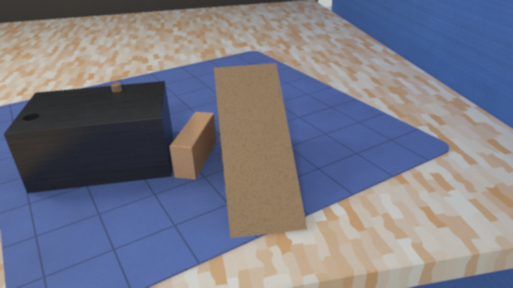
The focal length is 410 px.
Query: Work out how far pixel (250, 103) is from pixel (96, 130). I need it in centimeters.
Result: 14
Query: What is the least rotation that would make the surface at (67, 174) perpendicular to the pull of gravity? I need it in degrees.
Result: 90
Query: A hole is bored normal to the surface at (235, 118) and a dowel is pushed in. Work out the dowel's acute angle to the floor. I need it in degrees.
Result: 59
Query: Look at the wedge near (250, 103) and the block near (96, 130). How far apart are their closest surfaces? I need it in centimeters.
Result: 5
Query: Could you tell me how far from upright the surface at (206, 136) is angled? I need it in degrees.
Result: 0
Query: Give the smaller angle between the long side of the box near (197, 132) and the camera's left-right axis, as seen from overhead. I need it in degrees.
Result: 78
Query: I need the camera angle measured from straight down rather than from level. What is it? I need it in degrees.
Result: 59
